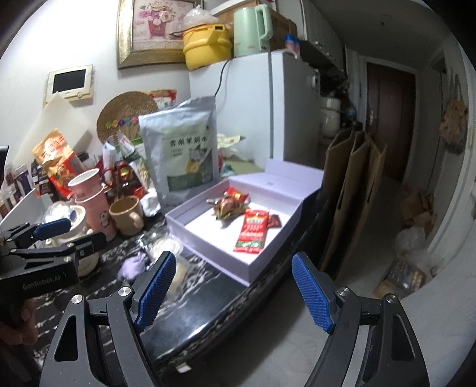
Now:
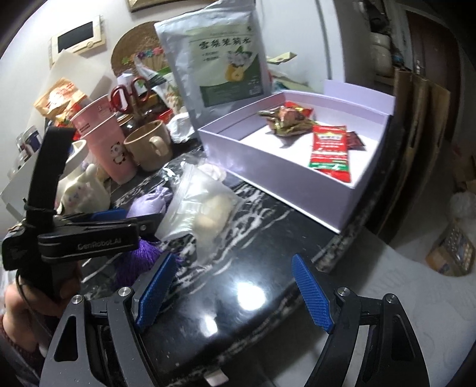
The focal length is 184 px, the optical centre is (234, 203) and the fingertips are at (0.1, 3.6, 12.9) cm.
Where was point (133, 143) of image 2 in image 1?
[117, 215]
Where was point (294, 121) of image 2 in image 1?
[230, 209]
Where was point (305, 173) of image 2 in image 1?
[226, 255]
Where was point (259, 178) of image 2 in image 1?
[203, 252]
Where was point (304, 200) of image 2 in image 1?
[228, 268]
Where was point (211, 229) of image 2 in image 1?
[175, 283]
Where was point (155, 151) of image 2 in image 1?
[133, 223]
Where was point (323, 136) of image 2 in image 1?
[250, 220]
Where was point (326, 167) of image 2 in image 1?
[246, 246]
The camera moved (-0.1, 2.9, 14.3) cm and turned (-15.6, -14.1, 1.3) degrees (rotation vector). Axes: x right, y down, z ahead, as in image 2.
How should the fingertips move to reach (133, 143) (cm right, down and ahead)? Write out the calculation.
Match in image 1: (117, 215)
Lens distortion: too large to triangulate
Depth ≈ 26.7 cm
Right of the camera ≈ -17.3 cm
Down from the camera ≈ -10.3 cm
From the fingertips = (right, down, depth) - fingertips = (-17.3, -10.3, 26.7) - (0.1, 3.6, 12.9) = (-17.4, -13.9, 13.8) cm
Between the fingers? no
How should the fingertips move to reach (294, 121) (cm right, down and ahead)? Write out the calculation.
Match in image 1: (230, 209)
Lens distortion: too large to triangulate
Depth ≈ 26.0 cm
Right of the camera ≈ 9.5 cm
Down from the camera ≈ -13.1 cm
From the fingertips = (right, down, depth) - fingertips = (9.5, -13.1, 26.0) - (0.1, 3.6, 12.9) = (9.4, -16.7, 13.1) cm
Between the fingers? no
